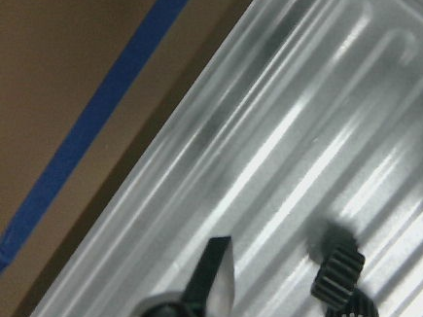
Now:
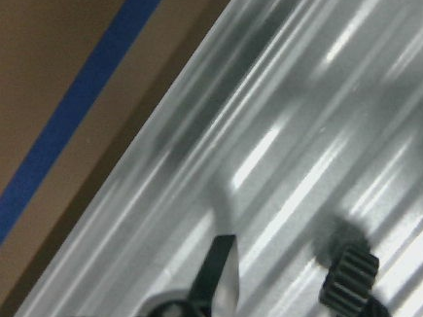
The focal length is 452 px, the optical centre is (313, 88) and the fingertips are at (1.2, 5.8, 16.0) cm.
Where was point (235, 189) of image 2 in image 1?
[238, 191]
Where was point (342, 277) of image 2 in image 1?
[331, 273]
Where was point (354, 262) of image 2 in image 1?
[342, 260]
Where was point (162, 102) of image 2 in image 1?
[177, 110]
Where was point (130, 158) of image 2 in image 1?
[145, 162]
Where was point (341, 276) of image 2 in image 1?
[330, 272]
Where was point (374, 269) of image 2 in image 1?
[360, 266]
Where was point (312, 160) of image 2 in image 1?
[306, 167]
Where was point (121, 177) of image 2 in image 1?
[136, 179]
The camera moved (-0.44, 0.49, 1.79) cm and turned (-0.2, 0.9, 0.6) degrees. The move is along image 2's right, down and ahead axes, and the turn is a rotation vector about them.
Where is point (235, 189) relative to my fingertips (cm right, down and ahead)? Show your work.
Match in image 1: (238, 191)
Lens distortion: small
Without the rotation = (238, 191) rotated by (0.2, -0.9, -0.6) degrees = (232, 190)
Disparity in x = 232 - 235 = -3 px, too small to triangulate
Estimated depth ≈ 15.6 cm
Right of the camera = (x - centre x) × depth / focal length = (235 - 313) × 15.6 / 452 = -2.7 cm
Down from the camera = (y - centre y) × depth / focal length = (189 - 88) × 15.6 / 452 = 3.5 cm
From the fingertips = (right, down, depth) - fingertips = (-2.7, 3.5, 15.6) - (1.2, 5.8, 16.0) = (-3.9, -2.3, -0.4) cm
Between the fingers? no
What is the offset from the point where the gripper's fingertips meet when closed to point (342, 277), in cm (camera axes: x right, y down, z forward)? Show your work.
Match in image 1: (331, 273)
Lens distortion: small
Without the rotation = (331, 273) rotated by (0.2, -0.9, -0.6) degrees = (326, 271)
Disparity in x = 326 - 342 = -16 px
Pixels from centre = 326 - 313 = 13 px
Depth = (focal length × move right - pixels from centre × move ahead) / disparity = (452 × (-0.44) - 13 × 1.79) / (-16) = (-198.88 - 23.27) / (-16) = -222.15 / (-16) = 13.9 cm
Right of the camera = (x - centre x) × depth / focal length = (342 - 313) × 13.9 / 452 = 0.9 cm
Down from the camera = (y - centre y) × depth / focal length = (277 - 88) × 13.9 / 452 = 5.8 cm
From the fingertips = (right, down, depth) - fingertips = (0.9, 5.8, 13.9) - (1.2, 5.8, 16.0) = (-0.3, 0.0, -2.1) cm
Between the fingers? yes
